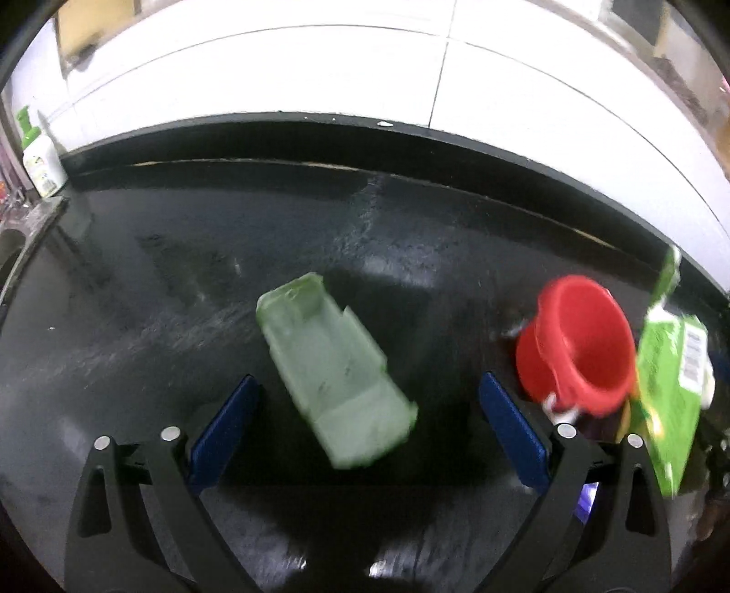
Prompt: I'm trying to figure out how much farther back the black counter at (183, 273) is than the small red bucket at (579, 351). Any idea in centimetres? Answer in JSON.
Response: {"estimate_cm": 2.0}

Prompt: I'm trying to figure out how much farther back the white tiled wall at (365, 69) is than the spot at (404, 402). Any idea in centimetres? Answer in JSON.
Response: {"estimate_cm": 5.5}

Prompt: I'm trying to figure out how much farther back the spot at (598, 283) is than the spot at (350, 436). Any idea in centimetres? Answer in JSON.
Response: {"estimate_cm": 8.4}

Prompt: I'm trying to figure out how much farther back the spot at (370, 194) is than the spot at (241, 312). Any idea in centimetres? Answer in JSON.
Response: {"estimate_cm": 5.4}

